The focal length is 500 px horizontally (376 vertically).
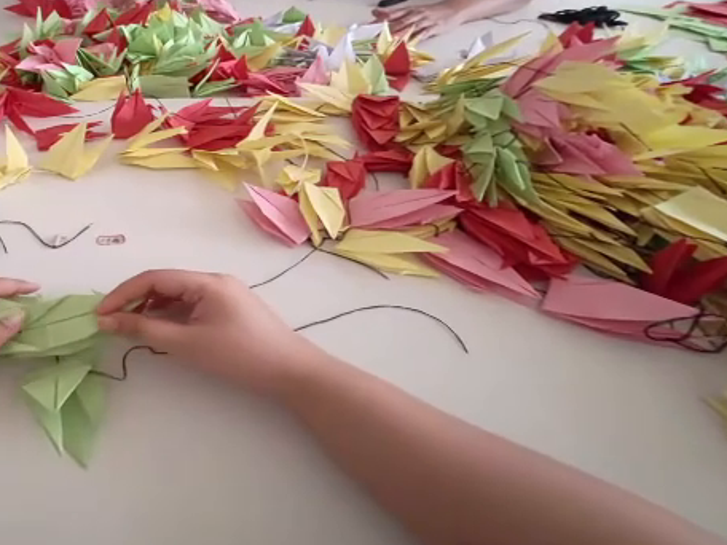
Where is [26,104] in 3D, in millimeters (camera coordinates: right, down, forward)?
(-333, -225, 418)

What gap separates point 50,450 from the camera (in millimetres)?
242

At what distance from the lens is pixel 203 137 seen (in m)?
0.450

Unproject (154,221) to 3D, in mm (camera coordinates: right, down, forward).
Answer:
(-157, -48, 372)

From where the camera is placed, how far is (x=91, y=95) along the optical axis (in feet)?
1.509

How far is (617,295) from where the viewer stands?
0.409 meters

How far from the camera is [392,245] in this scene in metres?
0.394

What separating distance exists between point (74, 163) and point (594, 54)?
0.455m

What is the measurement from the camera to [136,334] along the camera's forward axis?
25.5cm

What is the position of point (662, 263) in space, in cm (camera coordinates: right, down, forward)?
(17.3, -1.5, 42.1)

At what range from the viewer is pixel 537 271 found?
1.372 ft

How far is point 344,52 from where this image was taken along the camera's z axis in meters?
0.584

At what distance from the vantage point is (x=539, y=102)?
0.479 metres

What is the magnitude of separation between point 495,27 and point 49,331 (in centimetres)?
90.3
